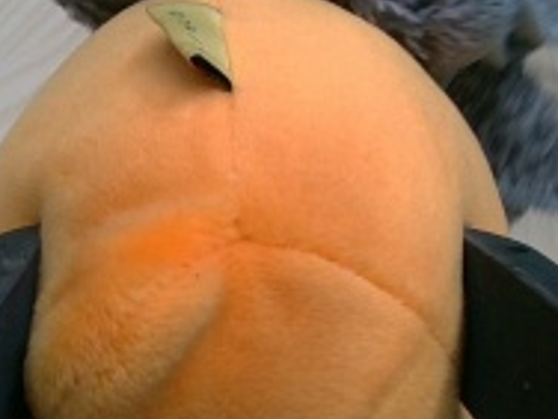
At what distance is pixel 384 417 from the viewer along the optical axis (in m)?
0.078

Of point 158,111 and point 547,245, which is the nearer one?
point 158,111

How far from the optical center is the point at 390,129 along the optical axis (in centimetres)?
8.3

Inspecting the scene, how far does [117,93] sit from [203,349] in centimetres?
3.5

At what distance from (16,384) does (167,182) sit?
31 mm

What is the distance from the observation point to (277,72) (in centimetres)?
8.1

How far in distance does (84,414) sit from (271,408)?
22 mm

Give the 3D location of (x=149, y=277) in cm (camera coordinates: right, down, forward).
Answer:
(-1.5, 0.8, 7.1)

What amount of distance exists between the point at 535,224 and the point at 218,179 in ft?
0.700

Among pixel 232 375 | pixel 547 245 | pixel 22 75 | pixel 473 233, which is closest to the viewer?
pixel 232 375

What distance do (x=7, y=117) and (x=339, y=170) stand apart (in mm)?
218

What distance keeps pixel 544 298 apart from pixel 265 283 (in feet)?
0.105

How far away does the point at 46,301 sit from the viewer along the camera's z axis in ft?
0.255

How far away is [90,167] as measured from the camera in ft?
0.263

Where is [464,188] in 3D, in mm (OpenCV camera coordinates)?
(26, -3, 95)

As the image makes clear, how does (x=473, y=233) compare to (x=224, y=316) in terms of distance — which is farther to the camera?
(x=473, y=233)

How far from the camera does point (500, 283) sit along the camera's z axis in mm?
86

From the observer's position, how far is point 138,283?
0.071m

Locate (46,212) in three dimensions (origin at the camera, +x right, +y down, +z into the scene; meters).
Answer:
(-0.031, 0.000, 0.084)

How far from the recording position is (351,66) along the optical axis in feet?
0.281

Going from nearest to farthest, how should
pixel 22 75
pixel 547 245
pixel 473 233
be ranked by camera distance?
pixel 473 233 → pixel 547 245 → pixel 22 75

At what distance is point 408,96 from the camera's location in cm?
8.8
